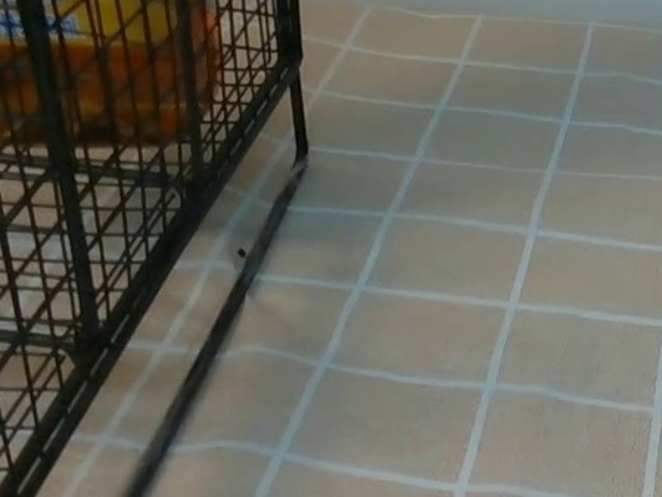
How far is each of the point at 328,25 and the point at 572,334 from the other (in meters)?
0.318

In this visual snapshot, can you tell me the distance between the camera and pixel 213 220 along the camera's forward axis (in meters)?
0.598

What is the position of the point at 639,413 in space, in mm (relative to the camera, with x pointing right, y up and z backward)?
(110, -60, -470)

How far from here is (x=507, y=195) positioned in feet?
1.983

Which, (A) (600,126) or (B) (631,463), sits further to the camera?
(A) (600,126)

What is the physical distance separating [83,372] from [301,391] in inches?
3.88

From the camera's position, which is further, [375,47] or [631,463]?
[375,47]

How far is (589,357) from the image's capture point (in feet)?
1.640

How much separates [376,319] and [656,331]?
0.111 meters

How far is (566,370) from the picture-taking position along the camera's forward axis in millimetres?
495

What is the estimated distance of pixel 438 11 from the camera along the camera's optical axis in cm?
78.6

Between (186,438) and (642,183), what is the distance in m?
0.251

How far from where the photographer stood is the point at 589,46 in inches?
28.92

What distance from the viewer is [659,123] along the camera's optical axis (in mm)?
654

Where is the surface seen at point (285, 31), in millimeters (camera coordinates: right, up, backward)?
(-20, 96, -610)

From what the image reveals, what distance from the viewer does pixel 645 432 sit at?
462mm

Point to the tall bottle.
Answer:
[75,62]
